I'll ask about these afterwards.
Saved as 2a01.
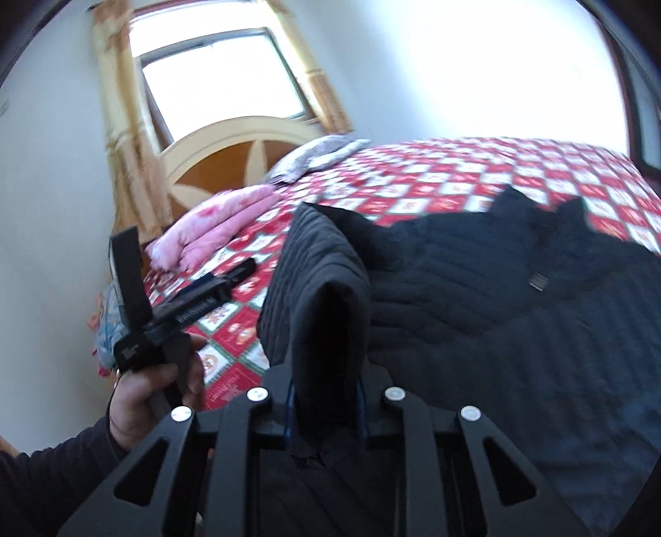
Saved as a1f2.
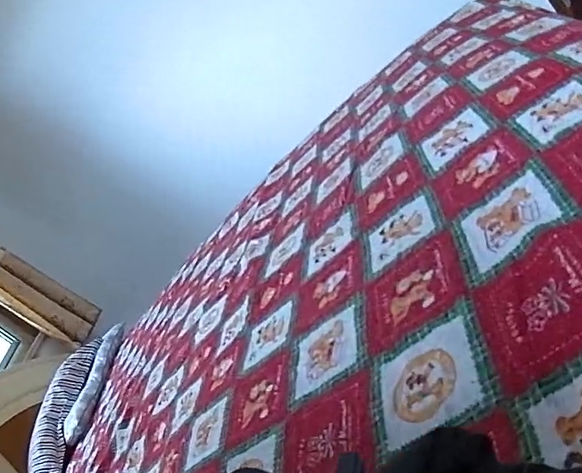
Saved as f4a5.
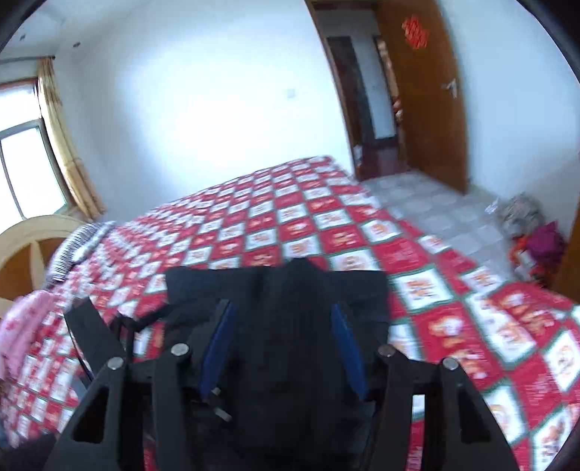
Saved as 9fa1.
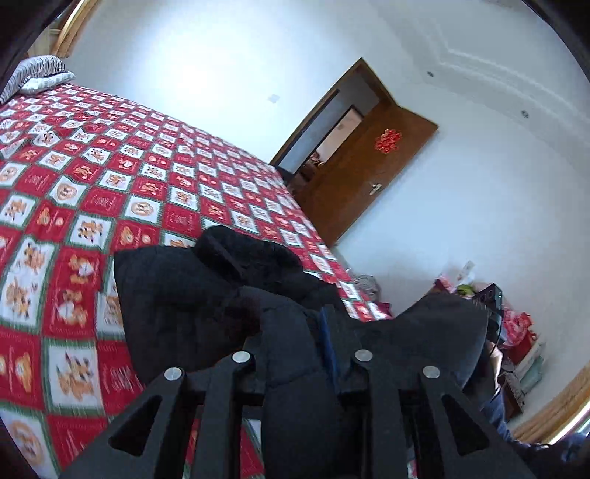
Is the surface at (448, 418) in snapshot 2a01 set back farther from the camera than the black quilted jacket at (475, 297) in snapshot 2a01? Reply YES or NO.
NO.
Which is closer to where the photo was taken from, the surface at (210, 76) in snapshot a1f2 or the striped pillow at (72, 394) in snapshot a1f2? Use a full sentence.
Of the striped pillow at (72, 394) in snapshot a1f2 and the surface at (210, 76) in snapshot a1f2, the one nearer the lens is the striped pillow at (72, 394) in snapshot a1f2.
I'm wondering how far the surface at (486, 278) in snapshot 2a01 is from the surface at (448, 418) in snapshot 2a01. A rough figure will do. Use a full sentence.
The vector from the surface at (448, 418) in snapshot 2a01 to the surface at (486, 278) in snapshot 2a01 has a length of 0.2 meters.
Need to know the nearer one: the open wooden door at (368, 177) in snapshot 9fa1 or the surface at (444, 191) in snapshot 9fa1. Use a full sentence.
Of the surface at (444, 191) in snapshot 9fa1 and the open wooden door at (368, 177) in snapshot 9fa1, the one nearer the lens is the surface at (444, 191) in snapshot 9fa1.
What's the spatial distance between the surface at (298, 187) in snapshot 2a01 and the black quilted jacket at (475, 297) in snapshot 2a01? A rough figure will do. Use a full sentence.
The 3D distance between the surface at (298, 187) in snapshot 2a01 and the black quilted jacket at (475, 297) in snapshot 2a01 comes to 1.0 meters.
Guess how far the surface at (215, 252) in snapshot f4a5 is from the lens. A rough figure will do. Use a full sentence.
The distance between the lens and the surface at (215, 252) in snapshot f4a5 is 0.6 meters.
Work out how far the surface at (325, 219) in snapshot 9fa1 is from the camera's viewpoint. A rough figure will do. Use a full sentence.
The distance between the lens and the surface at (325, 219) in snapshot 9fa1 is 2.5 meters.
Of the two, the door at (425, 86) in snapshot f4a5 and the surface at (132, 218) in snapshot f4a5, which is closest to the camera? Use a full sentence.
When the door at (425, 86) in snapshot f4a5 and the surface at (132, 218) in snapshot f4a5 are compared by distance to the camera, the closer is the door at (425, 86) in snapshot f4a5.
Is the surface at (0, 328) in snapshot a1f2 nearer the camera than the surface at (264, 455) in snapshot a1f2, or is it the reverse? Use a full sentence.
Of the surface at (0, 328) in snapshot a1f2 and the surface at (264, 455) in snapshot a1f2, the shallower in depth is the surface at (264, 455) in snapshot a1f2.
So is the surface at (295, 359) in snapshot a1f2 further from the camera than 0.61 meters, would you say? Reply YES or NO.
NO.
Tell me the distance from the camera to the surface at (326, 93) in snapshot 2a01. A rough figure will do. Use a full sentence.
The surface at (326, 93) in snapshot 2a01 has a depth from the camera of 1.5 meters.
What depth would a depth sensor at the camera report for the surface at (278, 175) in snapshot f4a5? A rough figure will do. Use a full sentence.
Measured from the camera, the surface at (278, 175) in snapshot f4a5 is 1.0 meters away.
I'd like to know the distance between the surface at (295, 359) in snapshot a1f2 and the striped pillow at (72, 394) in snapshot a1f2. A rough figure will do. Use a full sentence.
The actual distance between the surface at (295, 359) in snapshot a1f2 and the striped pillow at (72, 394) in snapshot a1f2 is close to 1.2 meters.
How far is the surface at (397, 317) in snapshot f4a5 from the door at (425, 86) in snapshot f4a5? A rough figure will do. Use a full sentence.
A string stretched from the surface at (397, 317) in snapshot f4a5 to the door at (425, 86) in snapshot f4a5 would measure 2.0 meters.
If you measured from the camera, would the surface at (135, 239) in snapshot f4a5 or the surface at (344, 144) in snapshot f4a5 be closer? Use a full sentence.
Of the surface at (135, 239) in snapshot f4a5 and the surface at (344, 144) in snapshot f4a5, nearest the camera position is the surface at (135, 239) in snapshot f4a5.
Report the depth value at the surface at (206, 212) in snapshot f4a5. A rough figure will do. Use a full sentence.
The surface at (206, 212) in snapshot f4a5 appears at a camera distance of 0.9 meters.
